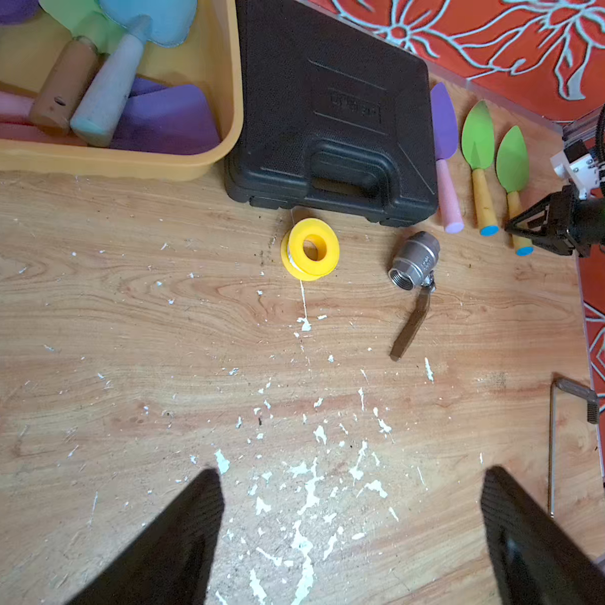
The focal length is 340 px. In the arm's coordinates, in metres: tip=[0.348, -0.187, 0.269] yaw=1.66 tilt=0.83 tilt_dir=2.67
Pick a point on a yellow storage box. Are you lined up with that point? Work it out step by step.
Yellow storage box: at (69, 157)
Spot straight below the gripper: (211, 404)
Error right in the picture ≈ -0.109 m
Error up in the picture ≈ 0.158 m
Picture right, in the arm's axes = (cos(yaw), sin(yaw)) = (cos(1.66), sin(1.66)) = (-0.089, 0.996)
Picture up, in the arm's axes = (-sin(yaw), cos(yaw)) = (-0.996, -0.089)
Move = error right × picture right + error up × picture up = -0.109 × (-0.089, 0.996) + 0.158 × (-0.996, -0.089) = (-0.148, -0.123) m
Goal = tip + move = (0.348, -0.187) + (-0.148, -0.123) = (0.200, -0.310) m
Length of the move = √((-0.148)² + (-0.123)²) = 0.192 m
Lined up (within 0.02 m)? 0.192 ≥ 0.02, so no
